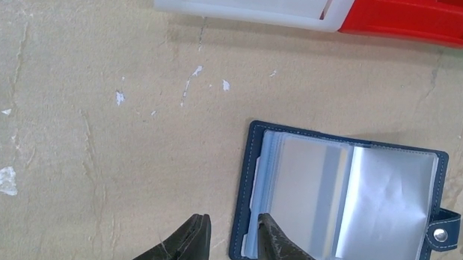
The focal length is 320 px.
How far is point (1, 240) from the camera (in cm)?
19.4
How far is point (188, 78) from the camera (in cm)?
21.9
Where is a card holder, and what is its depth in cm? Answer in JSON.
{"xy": [348, 191], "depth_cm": 25.1}
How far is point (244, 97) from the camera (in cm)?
23.2
